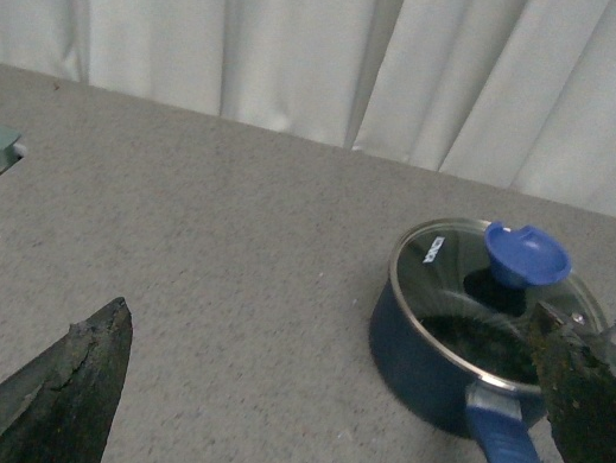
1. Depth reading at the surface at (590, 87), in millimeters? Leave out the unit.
576
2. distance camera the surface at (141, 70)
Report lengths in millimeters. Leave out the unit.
647
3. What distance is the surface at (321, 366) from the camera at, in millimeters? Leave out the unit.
388
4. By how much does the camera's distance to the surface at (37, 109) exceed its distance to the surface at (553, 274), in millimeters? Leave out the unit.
276
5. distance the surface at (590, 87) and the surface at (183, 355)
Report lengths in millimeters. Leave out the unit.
550
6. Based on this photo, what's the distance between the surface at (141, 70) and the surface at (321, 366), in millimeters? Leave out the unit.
487
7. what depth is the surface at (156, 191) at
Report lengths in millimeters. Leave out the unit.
520
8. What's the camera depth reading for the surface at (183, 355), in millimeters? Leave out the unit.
369
